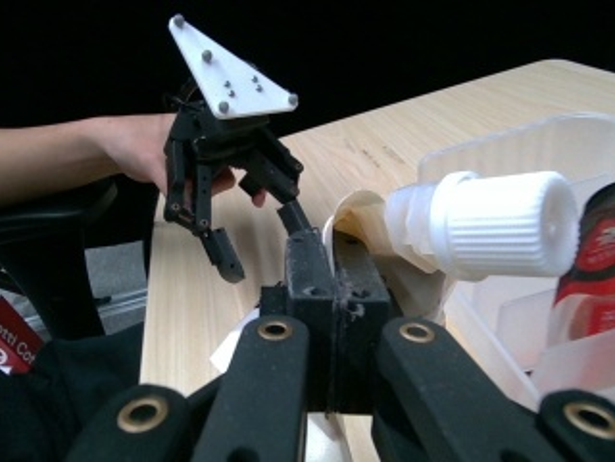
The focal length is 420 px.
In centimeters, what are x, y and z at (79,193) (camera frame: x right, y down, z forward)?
(-23.3, -3.8, 41.2)

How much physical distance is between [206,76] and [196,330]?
0.189m

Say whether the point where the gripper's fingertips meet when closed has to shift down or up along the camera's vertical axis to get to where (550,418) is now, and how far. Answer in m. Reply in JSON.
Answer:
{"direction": "down", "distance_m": 0.017}

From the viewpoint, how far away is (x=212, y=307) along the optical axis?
0.343 m

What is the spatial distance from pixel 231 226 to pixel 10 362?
1.014m

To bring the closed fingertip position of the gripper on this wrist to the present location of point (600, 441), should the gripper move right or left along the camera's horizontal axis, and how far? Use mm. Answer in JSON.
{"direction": "right", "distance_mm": 33}

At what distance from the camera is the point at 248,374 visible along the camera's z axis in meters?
0.060

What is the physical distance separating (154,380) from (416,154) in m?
0.354

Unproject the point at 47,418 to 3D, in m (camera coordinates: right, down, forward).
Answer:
(-0.205, 0.147, 0.313)

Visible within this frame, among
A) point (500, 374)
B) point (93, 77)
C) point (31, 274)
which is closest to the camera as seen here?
point (500, 374)

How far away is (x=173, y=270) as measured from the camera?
0.388 metres

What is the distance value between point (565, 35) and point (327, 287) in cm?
139.2

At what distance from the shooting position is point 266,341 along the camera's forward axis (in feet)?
0.222

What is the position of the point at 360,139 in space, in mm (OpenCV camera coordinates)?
(67, -117, 541)

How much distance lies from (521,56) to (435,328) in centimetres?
129.2

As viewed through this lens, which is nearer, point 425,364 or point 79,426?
point 425,364

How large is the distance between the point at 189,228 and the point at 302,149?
283 mm

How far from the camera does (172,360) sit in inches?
11.97

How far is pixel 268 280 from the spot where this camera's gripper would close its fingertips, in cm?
24.8

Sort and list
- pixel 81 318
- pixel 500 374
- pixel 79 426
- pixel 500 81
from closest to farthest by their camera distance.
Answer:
pixel 500 374
pixel 79 426
pixel 81 318
pixel 500 81

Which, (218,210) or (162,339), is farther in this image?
(218,210)

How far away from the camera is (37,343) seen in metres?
1.123

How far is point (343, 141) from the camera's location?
0.548m

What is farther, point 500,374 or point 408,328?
point 500,374

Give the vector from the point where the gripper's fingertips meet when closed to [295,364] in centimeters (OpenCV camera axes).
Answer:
(-0.3, 1.3, -5.0)

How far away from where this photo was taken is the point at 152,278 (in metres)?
0.385

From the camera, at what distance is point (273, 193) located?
34.1 cm
